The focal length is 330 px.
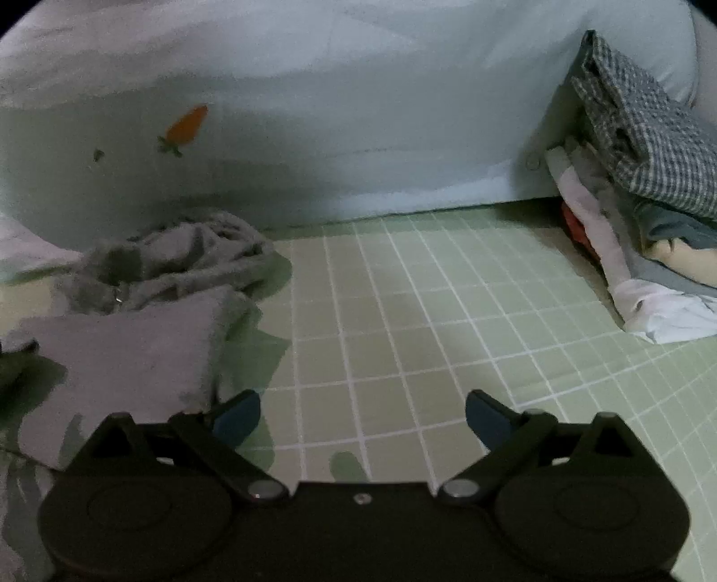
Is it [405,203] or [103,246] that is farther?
[405,203]

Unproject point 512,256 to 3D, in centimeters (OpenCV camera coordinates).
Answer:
(17.3, -6.4, 36.6)

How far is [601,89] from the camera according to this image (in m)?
0.224

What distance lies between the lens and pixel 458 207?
0.455 m

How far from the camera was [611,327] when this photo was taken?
277mm

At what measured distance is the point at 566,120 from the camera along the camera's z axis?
0.333 meters

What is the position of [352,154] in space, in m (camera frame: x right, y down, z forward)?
(-0.016, -0.168, 0.330)

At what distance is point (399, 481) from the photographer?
0.581 ft

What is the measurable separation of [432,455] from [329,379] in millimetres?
90

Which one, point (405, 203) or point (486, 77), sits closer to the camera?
point (486, 77)

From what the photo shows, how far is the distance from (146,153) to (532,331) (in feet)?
1.374

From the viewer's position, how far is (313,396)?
0.722ft

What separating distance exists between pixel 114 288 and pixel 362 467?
0.281 metres

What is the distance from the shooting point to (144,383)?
0.194 metres

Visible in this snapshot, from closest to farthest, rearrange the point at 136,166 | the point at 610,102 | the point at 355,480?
the point at 355,480 → the point at 610,102 → the point at 136,166

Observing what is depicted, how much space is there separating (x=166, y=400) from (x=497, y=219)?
17.66 inches

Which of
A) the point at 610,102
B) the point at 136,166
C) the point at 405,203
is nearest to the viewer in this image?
the point at 610,102

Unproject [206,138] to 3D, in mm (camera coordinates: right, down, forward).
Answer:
(-159, -170, 269)

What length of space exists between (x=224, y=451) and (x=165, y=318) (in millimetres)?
196

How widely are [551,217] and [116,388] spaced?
0.591 m

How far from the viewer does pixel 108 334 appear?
0.719 ft

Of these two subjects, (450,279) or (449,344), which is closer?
(449,344)

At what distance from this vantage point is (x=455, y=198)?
0.409 meters
